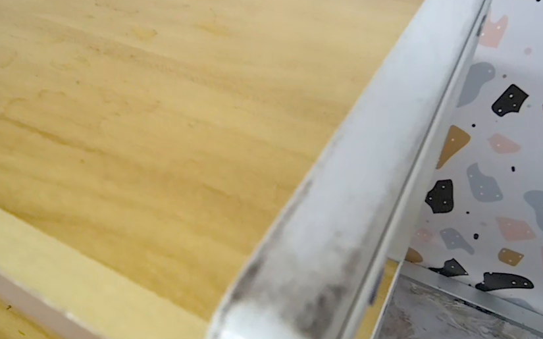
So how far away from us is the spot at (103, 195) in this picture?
I'd say 9.2 cm.

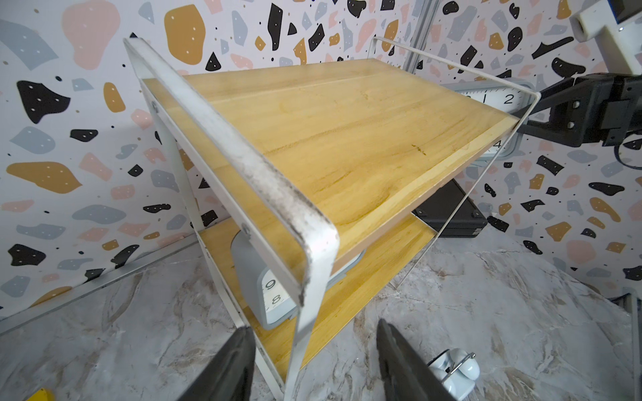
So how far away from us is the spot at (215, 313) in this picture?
I'd say 37.7 cm.

